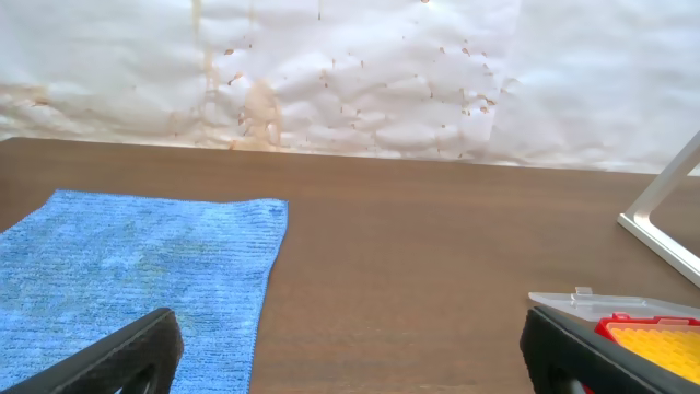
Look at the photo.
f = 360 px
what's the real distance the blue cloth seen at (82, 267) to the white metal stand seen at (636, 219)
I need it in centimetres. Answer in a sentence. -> Measured in 3D, the distance from the blue cloth seen at (82, 267) to the white metal stand seen at (636, 219) is 64.9 centimetres.
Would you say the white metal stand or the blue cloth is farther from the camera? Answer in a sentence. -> Of the white metal stand and the blue cloth, the more distant from the viewpoint is the white metal stand.
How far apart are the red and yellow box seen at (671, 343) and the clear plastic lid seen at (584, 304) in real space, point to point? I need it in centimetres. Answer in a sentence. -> The red and yellow box seen at (671, 343) and the clear plastic lid seen at (584, 304) sit about 9.6 centimetres from each other.
